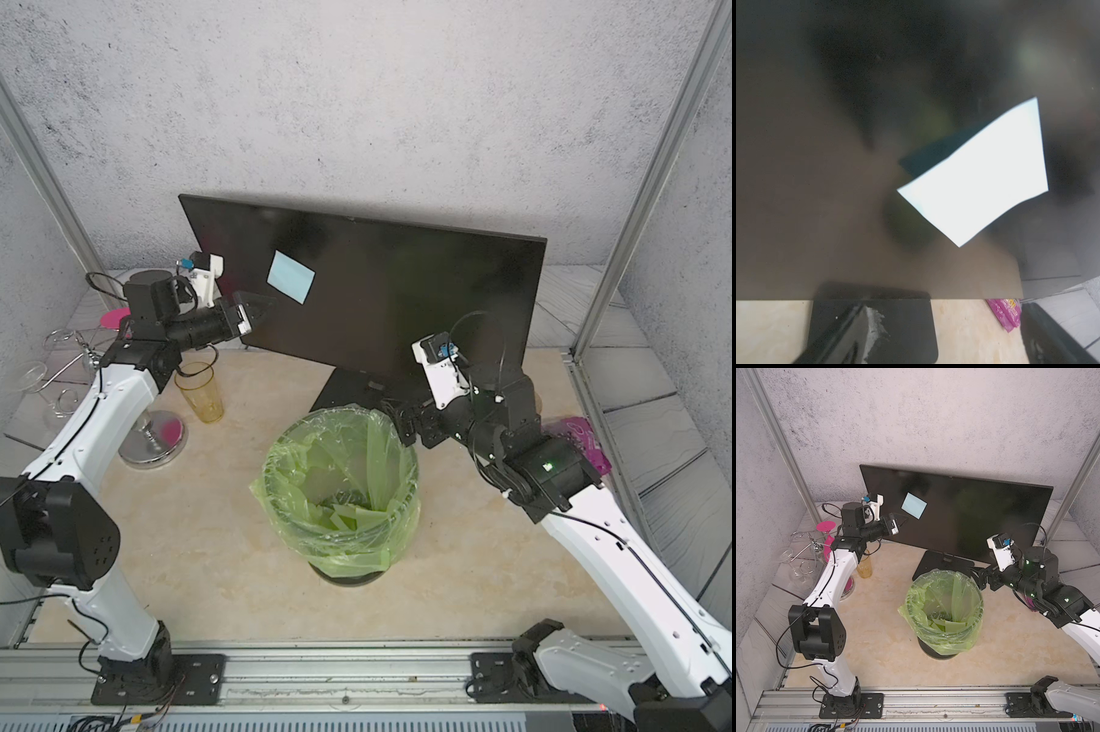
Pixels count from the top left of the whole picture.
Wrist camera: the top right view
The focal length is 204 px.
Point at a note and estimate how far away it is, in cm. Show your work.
Location: (979, 175)
Edges: (927, 220), (1042, 140)
Apparent size = sqrt((1042 - 927)^2 + (220 - 140)^2) = 140 px
Real size: about 8.8 cm
Depth = focal length * real size / apparent size = 204 * 8.8 / 140 = 12.8 cm
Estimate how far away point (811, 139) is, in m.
0.095
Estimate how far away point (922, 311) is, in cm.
45.8
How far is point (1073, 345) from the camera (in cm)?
6.5
